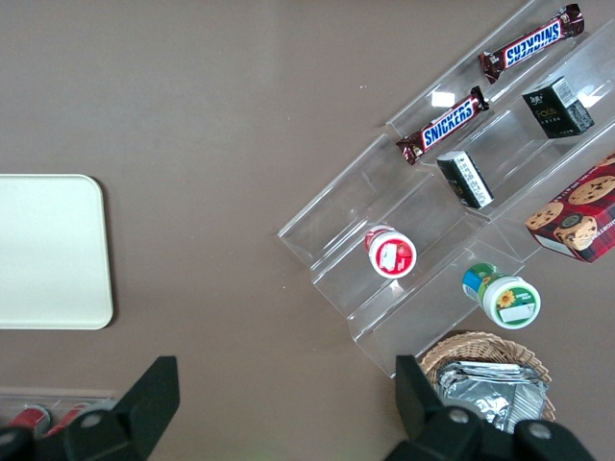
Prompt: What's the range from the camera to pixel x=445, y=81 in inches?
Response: Depth: 22.4 in.

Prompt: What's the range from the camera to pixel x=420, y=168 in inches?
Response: Depth: 23.1 in.

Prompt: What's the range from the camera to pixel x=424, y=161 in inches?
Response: Depth: 21.9 in.

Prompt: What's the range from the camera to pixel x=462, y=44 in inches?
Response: Depth: 22.4 in.

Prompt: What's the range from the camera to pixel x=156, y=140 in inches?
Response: Depth: 23.5 in.

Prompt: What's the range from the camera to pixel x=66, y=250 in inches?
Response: Depth: 24.8 in.

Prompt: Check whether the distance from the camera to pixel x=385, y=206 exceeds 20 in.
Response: yes

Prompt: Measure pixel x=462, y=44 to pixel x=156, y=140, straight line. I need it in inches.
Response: About 19.1 in apart.

